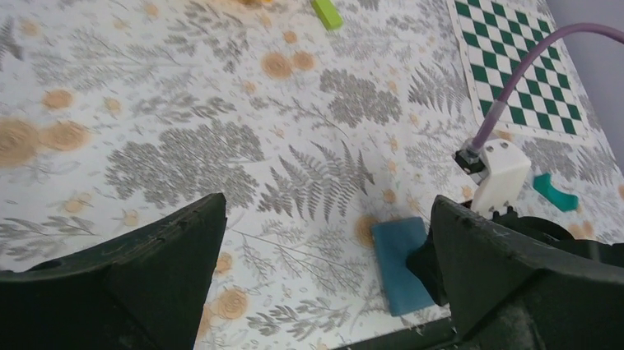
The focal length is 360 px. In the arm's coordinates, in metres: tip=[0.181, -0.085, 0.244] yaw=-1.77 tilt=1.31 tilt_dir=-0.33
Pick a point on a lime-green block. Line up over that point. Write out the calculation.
Lime-green block: at (323, 5)
Where the gripper would land: (227, 262)
Offset right in the image ≈ 0.093 m
Offset up in the image ≈ 0.364 m
Image right, in the arm's axes = (cos(yaw), sin(yaw)) = (cos(-1.77), sin(-1.77)) = (-0.198, -0.980)
Image up, in the arm's axes = (-sin(yaw), cos(yaw)) = (0.980, -0.198)
Move = offset right · image right + offset up · image up = 0.093 · (-0.198, -0.980) + 0.364 · (0.980, -0.198) = (0.338, -0.163) m
Goal = tip + move = (0.181, -0.085) + (0.338, -0.163) = (0.519, -0.248) m
Length of the move = √(0.338² + (-0.163)²) = 0.375 m
Lined up before moving (within 0.02 m)? 0.375 ≥ 0.02, so no
